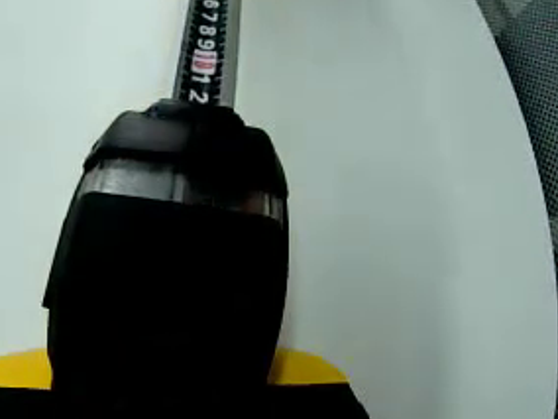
the spot at column 187, row 81 observed depth: 17.4 centimeters.
3D distance between the case located at column 167, row 270 and the spot at column 293, row 213: 11.2 centimeters.
sensor-to-spot at column 503, row 156 distance: 22.1 centimeters.
depth to the case located at column 167, row 270: 6.4 centimeters.
the spot at column 32, row 217 → the spot at column 181, row 73 length: 9.1 centimeters.
